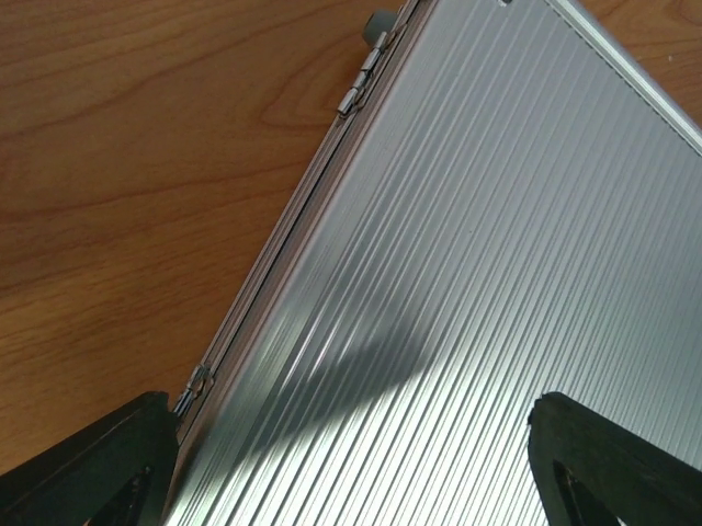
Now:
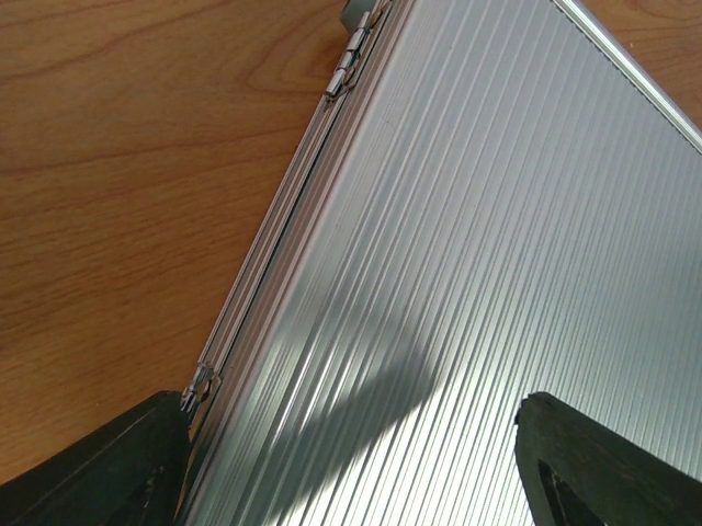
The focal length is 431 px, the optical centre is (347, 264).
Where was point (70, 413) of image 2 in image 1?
hidden
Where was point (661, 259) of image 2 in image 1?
[678, 298]
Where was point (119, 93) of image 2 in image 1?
[140, 135]
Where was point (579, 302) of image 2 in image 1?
[583, 346]
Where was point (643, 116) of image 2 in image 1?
[666, 150]
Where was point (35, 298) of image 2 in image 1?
[64, 328]
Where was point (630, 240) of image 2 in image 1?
[643, 280]
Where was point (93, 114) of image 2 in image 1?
[117, 156]
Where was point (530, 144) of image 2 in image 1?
[537, 187]
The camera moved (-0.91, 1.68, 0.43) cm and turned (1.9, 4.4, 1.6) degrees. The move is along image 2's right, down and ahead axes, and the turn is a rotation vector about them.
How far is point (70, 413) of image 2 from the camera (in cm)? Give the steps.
Match in image 1: hidden, so can't triangulate
Depth ≈ 12.3 cm
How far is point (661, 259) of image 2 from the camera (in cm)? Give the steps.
Match in image 1: (678, 298)
Lens distortion: small
Without the rotation = (678, 298) rotated by (-1.9, -4.4, -1.6) degrees = (630, 302)
Disparity in y = 302 − 259 = 43 px
Pixels from centre = 302 − 264 = 38 px
Depth = (focal length × move down − pixels from centre × move ahead) ÷ disparity = (431 × 1.68 − 38 × 0.43) ÷ 43 = (724.08 − 16.34) ÷ 43 = 707.74 ÷ 43 = 16.5 cm
